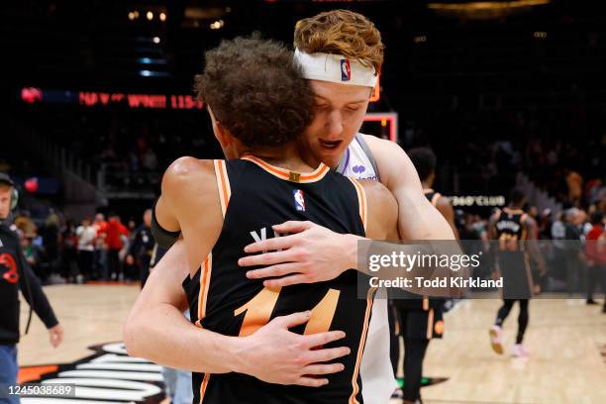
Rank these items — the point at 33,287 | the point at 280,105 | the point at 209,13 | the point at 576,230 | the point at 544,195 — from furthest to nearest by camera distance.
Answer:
the point at 209,13 → the point at 544,195 → the point at 576,230 → the point at 33,287 → the point at 280,105

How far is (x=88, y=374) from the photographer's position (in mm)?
6887

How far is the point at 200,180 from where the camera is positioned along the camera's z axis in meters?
1.60

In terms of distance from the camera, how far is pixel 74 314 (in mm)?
11375

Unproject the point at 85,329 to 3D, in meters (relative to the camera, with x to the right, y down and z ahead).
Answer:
(-2.83, 1.66, 9.88)

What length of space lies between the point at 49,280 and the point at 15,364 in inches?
542

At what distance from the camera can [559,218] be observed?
1415cm

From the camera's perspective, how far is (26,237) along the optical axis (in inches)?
610

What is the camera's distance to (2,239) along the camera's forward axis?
429 cm

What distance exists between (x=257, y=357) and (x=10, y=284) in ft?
10.2

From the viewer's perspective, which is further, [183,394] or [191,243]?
[183,394]

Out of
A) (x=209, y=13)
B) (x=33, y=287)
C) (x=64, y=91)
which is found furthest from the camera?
(x=209, y=13)

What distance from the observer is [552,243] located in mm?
11398

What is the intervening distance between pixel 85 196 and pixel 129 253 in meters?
6.55

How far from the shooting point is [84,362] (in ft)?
24.5

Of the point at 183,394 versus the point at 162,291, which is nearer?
the point at 162,291

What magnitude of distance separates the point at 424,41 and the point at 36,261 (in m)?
14.9

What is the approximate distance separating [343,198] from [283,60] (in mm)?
337

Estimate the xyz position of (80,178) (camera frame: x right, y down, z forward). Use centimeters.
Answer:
(-622, -65, 2123)

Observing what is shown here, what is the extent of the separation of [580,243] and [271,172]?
437 inches

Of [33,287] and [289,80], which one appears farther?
[33,287]

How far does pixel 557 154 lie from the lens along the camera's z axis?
20422 millimetres

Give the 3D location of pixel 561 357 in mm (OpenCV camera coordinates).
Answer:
(2782, 1676, 8156)
